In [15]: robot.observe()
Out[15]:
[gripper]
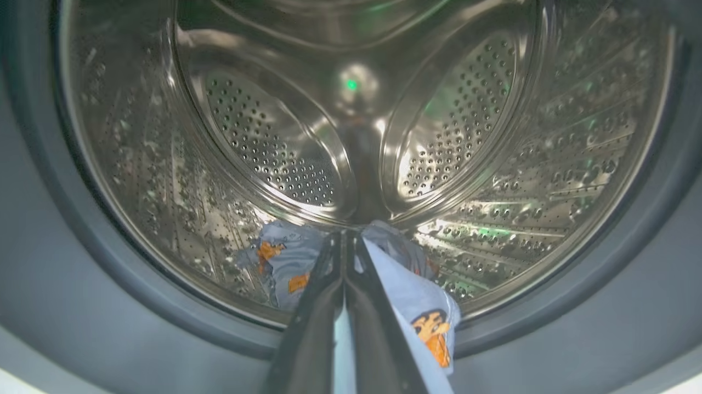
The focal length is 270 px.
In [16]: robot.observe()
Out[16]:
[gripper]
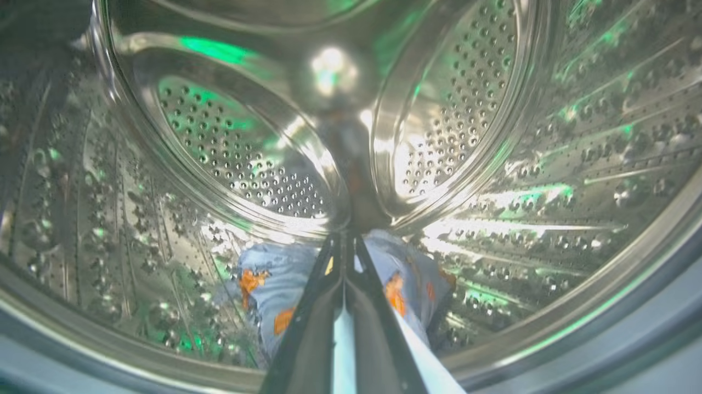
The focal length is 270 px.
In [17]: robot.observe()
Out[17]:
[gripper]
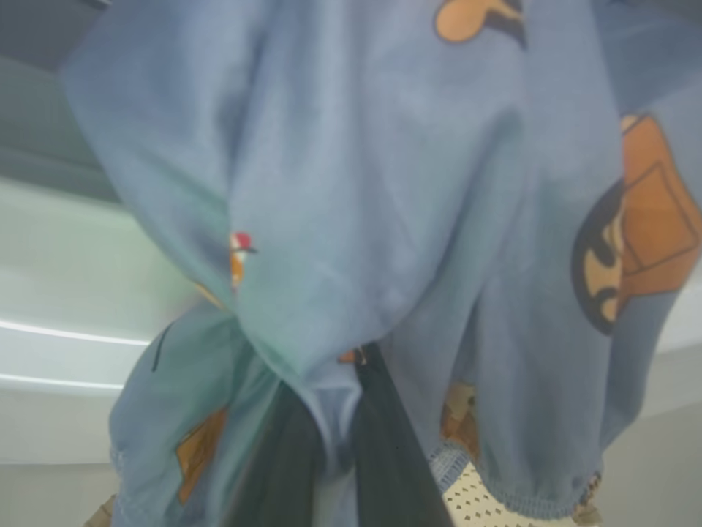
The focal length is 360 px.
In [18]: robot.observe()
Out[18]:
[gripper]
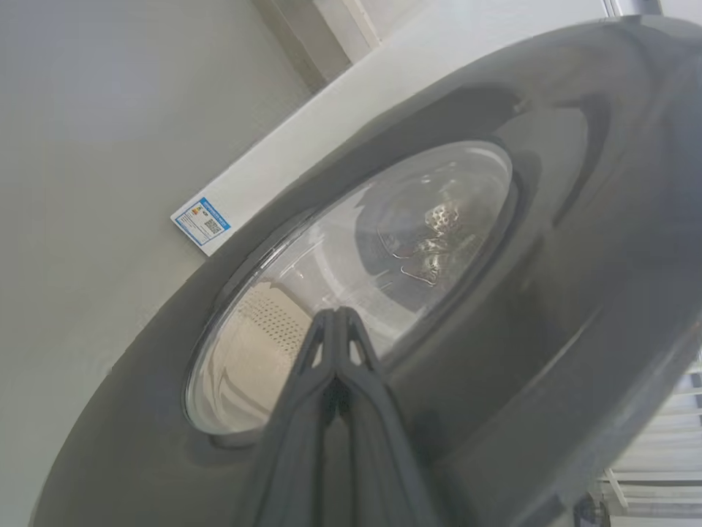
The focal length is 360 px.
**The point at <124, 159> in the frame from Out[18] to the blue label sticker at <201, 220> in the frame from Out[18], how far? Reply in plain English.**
The distance from the point at <124, 159> in the frame from Out[18] to the blue label sticker at <201, 220> in the frame from Out[18] is 20.4 cm.

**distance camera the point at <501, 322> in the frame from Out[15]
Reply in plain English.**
Seen from the camera, the point at <501, 322> in the frame from Out[15] lies at a depth of 18.2 cm.

